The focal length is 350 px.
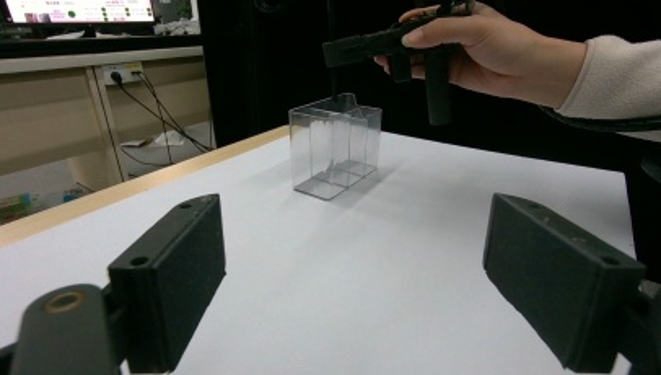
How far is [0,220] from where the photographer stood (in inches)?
60.58

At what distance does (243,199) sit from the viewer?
0.432 meters

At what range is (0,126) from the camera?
1.226 metres

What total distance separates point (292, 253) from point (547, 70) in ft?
0.946

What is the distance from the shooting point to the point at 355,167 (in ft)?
1.501

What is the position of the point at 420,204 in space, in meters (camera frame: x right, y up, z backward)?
(0.108, -0.021, -0.424)

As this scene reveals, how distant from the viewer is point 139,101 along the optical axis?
1.588 meters

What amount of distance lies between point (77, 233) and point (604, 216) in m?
0.579

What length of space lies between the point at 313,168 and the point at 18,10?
191.6 cm

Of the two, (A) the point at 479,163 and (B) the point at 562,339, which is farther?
(A) the point at 479,163

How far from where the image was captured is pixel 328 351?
0.238 meters

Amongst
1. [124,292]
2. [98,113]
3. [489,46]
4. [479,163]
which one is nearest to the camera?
[124,292]

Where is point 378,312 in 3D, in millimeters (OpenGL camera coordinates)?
(37, -96, -270)

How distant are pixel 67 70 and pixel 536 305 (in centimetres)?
171.6

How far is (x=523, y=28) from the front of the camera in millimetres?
311

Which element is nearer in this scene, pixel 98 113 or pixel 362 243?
pixel 362 243

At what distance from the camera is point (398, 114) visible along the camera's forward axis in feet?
3.595
